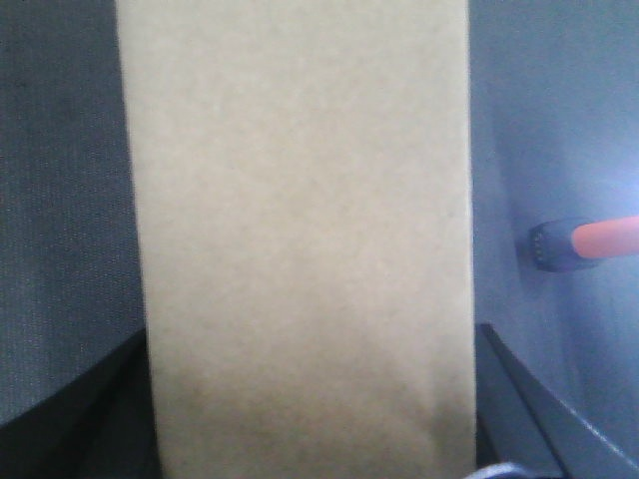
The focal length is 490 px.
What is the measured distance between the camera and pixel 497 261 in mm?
396

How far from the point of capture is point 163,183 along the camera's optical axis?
0.074 m

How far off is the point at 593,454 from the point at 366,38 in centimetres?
6.1

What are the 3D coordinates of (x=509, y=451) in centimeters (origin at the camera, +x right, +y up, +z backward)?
(2.7, -3.1, -6.7)

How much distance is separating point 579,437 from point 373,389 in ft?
0.089

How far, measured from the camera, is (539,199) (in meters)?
0.435

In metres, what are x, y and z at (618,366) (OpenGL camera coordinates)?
(0.283, -0.137, -0.456)

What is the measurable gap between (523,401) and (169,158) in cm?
6.4

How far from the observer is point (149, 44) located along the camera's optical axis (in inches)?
2.79

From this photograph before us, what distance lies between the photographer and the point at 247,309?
0.074 metres

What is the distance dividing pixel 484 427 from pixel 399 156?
0.042m

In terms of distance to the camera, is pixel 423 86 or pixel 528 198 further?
pixel 528 198

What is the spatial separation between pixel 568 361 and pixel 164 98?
0.443 meters

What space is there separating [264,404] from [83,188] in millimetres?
203

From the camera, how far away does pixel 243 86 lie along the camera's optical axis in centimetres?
7.2

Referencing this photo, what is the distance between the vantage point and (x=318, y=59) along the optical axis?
0.071 m

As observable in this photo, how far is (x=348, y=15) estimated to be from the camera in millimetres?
70

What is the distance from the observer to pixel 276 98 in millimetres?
72

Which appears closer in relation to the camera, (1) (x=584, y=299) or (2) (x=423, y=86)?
(2) (x=423, y=86)

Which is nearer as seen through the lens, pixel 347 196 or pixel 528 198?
pixel 347 196

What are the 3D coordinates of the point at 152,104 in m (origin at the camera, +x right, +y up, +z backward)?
(-0.023, 0.017, -0.073)
